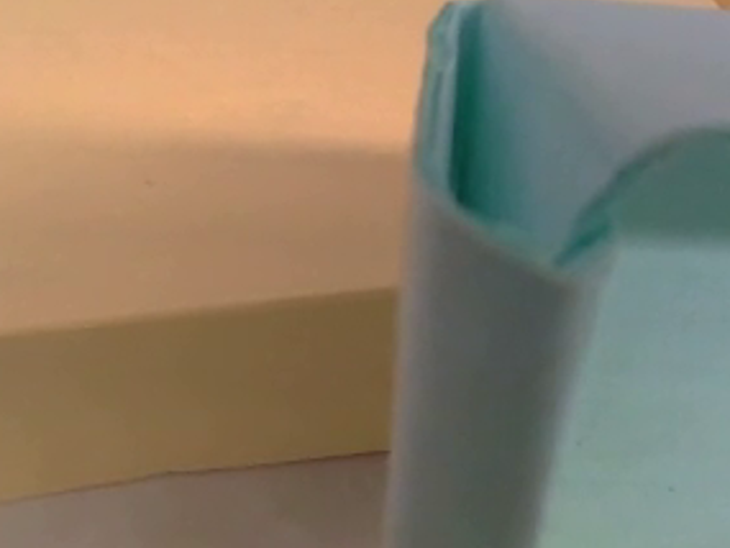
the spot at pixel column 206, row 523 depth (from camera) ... 152 mm
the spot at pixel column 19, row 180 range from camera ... 135 mm
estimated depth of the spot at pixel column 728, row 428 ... 85 mm
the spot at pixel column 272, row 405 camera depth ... 145 mm
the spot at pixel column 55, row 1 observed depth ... 158 mm
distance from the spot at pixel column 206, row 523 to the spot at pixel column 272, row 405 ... 23 mm
